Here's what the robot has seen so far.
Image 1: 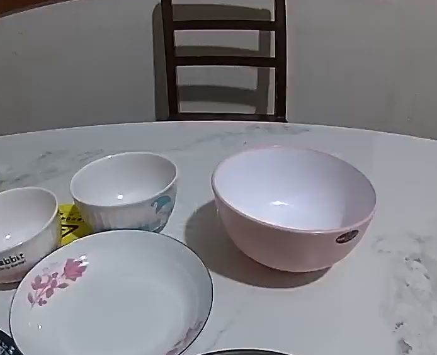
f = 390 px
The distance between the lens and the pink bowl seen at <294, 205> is 16.4 in.
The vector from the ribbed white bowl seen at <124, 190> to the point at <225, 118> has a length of 31.1 in.
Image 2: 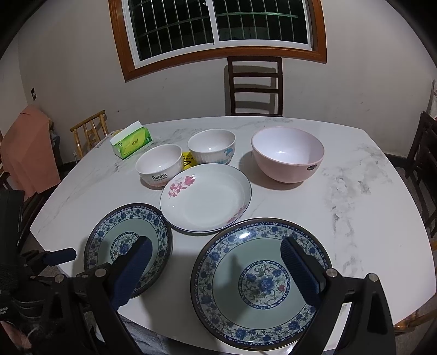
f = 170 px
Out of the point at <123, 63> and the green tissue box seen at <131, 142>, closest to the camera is the green tissue box seen at <131, 142>.
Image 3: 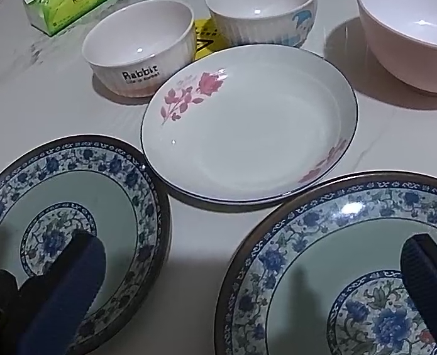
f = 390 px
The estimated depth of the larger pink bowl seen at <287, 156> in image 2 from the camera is 14.6 in.
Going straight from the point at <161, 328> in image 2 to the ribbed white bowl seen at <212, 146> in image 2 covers 16.3 in.
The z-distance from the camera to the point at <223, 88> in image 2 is 40.9 in.
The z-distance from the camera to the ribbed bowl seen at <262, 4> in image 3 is 15.7 in.
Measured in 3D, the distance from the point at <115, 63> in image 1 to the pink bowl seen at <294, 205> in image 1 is 37.8 in.
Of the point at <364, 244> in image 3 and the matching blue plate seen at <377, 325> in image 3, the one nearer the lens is the matching blue plate seen at <377, 325> in image 3.
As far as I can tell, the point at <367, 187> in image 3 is 9.6 in from the camera.
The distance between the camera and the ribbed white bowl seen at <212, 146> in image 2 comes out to 17.2 in.
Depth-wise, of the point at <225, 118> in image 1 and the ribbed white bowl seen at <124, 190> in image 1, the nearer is the ribbed white bowl seen at <124, 190> in image 1.
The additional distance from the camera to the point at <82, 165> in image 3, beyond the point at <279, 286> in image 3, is 3.6 in.
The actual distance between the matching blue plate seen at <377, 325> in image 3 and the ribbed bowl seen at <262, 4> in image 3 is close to 13.7 in.
